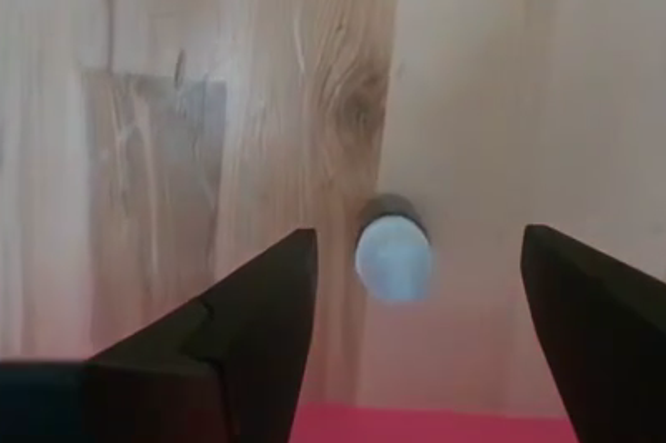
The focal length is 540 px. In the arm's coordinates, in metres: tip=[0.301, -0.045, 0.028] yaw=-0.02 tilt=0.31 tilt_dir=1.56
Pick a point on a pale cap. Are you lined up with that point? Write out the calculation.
Pale cap: pixel (391, 249)
Spot straight below the gripper: (422, 237)
Offset right in the image ≈ -0.007 m
Offset up in the image ≈ -0.003 m
Image right, in the arm's axes = (cos(yaw), sin(yaw)) = (cos(-0.02), sin(-0.02)) = (1.000, -0.020)
Image up, in the arm's axes = (-sin(yaw), cos(yaw)) = (0.020, 1.000)
Move = offset right × image right + offset up × image up = -0.007 × (1.000, -0.020) + (-0.003) × (0.020, 1.000) = (-0.007, -0.003) m
New position = tip + move = (0.301, -0.045) + (-0.007, -0.003) = (0.294, -0.048) m
Length of the move = √((-0.007)² + (-0.003)²) = 0.008 m
Lined up (within 0.02 m)? 0.008 < 0.02, so yes
